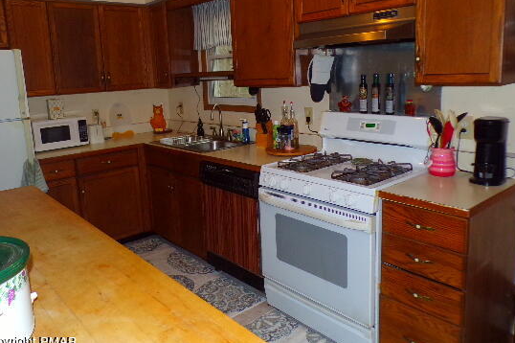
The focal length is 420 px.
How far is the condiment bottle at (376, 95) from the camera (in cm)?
250.5
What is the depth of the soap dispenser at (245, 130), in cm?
330.0
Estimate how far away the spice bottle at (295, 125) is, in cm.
289.8
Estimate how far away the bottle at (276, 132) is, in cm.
286.0
